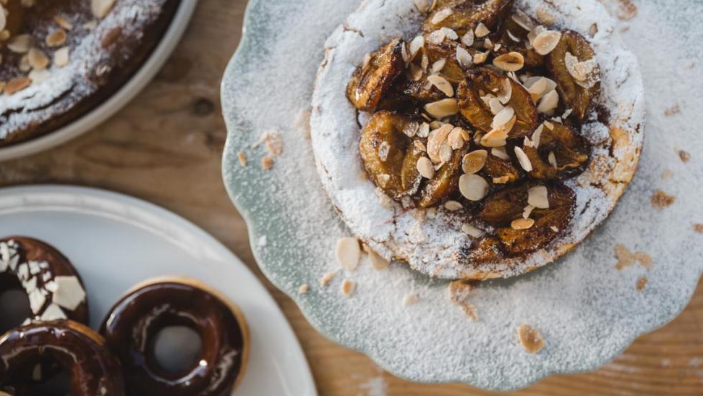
(1) Check which of point column 405, row 100 and the chocolate glazed donut at column 190, row 314 is farther from the camera.
Solution: chocolate glazed donut at column 190, row 314
(2) What is the distance between the camera and the tart crust at column 444, row 225 in millimetres? Number only.
Solution: 515
(3) The caramelized plum slice at column 513, row 213 vs point column 118, row 66, which is nearer the lens?
Solution: caramelized plum slice at column 513, row 213
(4) Given the speckled glaze plate at column 633, row 232 and point column 202, row 148, return the one farther from the camera.
Solution: point column 202, row 148
